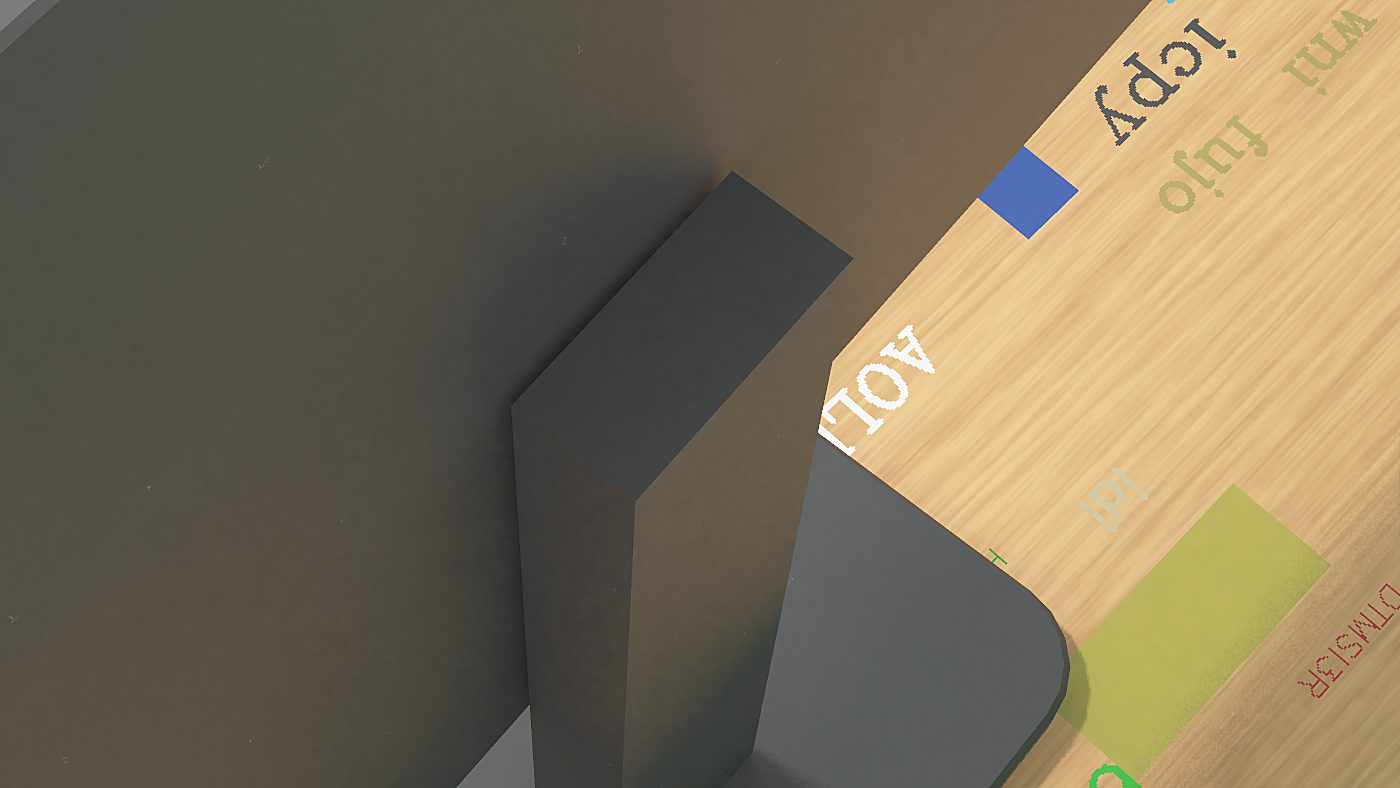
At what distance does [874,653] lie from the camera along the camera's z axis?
2.186ft

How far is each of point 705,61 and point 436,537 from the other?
0.300ft

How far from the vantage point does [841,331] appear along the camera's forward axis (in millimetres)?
563

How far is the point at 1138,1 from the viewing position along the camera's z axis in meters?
0.607

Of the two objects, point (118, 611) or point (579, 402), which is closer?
point (118, 611)

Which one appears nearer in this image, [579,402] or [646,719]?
[579,402]

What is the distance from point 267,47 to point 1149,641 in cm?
46.3

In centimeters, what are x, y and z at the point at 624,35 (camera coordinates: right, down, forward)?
(-1.0, -4.8, 34.2)

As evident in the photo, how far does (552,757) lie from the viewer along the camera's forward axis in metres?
0.553

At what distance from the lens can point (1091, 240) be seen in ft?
2.403

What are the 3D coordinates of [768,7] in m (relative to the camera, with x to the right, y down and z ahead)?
(0.010, -0.058, 0.384)

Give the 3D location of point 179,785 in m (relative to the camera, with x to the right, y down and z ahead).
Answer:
(-0.078, 0.059, 0.382)

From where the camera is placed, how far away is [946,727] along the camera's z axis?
659 millimetres

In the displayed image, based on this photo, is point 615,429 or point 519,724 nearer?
point 615,429

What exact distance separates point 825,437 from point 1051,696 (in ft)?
0.315

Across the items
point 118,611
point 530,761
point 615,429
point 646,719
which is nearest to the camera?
point 118,611

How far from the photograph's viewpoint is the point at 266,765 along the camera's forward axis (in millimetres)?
412

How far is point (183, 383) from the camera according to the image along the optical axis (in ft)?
0.966

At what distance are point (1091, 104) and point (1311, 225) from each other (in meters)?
0.073

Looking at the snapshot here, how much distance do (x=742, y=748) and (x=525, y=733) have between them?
0.191 feet

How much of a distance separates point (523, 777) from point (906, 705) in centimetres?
10.1

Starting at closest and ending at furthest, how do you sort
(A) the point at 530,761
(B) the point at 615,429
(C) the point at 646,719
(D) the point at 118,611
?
1. (D) the point at 118,611
2. (B) the point at 615,429
3. (C) the point at 646,719
4. (A) the point at 530,761

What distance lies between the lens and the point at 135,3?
0.768 feet
